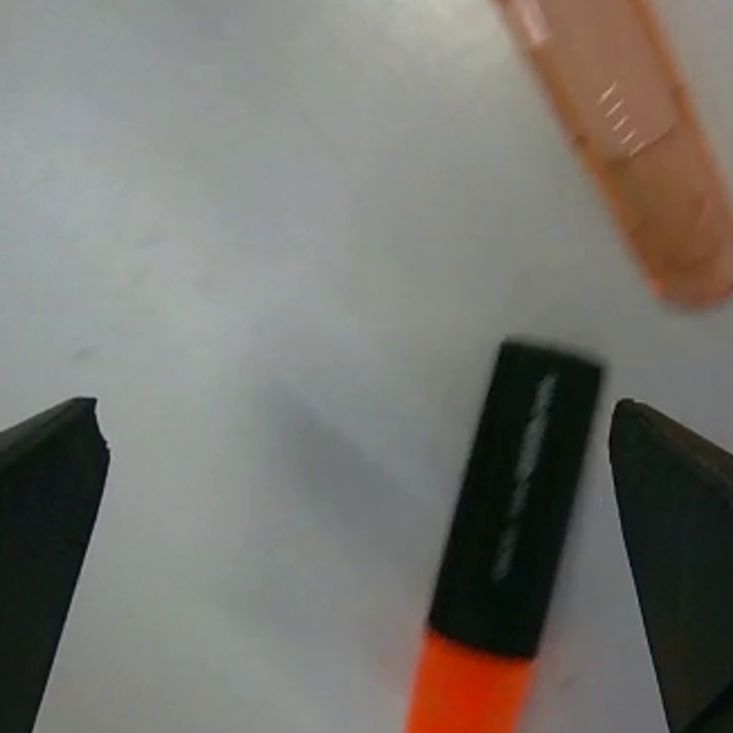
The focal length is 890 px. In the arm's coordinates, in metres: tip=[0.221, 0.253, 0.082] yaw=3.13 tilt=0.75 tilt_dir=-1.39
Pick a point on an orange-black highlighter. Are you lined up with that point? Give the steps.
Orange-black highlighter: at (511, 551)
Spot straight below the gripper: (413, 352)
Error right in the image ≈ 0.025 m
Error up in the image ≈ -0.043 m
Image right, in the arm's axes = (cos(yaw), sin(yaw)) = (cos(3.13), sin(3.13)) = (-1.000, 0.012)
Image up, in the arm's axes = (-sin(yaw), cos(yaw)) = (-0.012, -1.000)
Move = error right × image right + error up × image up = 0.025 × (-1.000, 0.012) + (-0.043) × (-0.012, -1.000) = (-0.024, 0.043) m
New position = tip + move = (0.221, 0.253) + (-0.024, 0.043) = (0.197, 0.296) m
Length of the move = √((-0.024)² + 0.043²) = 0.049 m
Lined up (within 0.02 m)? 0.049 ≥ 0.02, so no
